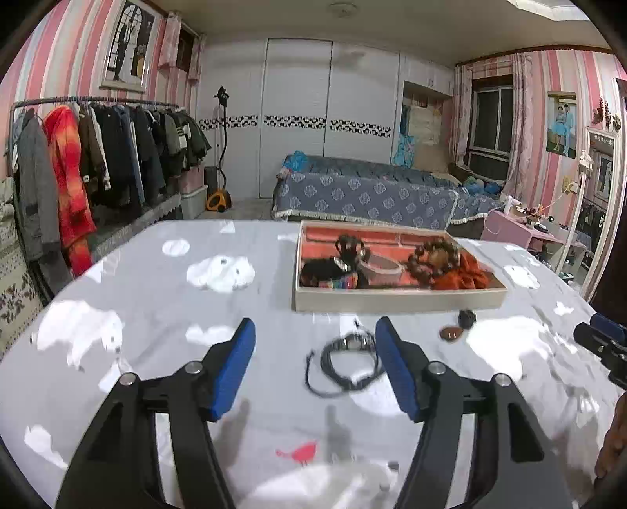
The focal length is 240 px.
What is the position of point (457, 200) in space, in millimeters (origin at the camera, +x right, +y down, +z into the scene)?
(1078, -428, 1552)

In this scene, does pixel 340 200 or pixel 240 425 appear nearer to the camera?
pixel 240 425

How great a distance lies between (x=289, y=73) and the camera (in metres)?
2.63

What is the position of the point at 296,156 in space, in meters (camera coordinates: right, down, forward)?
(-0.217, -1.232, 2.770)

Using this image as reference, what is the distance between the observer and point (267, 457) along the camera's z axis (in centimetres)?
12.8

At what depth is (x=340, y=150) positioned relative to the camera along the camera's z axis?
3.21m

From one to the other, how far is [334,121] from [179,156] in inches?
86.06

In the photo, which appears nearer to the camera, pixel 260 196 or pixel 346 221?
pixel 346 221

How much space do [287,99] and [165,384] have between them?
3.57m

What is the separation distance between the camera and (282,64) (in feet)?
8.38

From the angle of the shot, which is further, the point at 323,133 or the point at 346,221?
the point at 323,133

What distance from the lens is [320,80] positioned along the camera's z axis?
2.71 metres

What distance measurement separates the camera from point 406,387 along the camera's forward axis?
0.07 metres

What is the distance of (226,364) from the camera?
7.6 centimetres

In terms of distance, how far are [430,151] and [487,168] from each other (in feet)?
3.25

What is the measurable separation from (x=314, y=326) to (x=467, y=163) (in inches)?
151.10

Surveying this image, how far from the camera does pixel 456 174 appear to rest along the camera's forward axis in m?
2.93
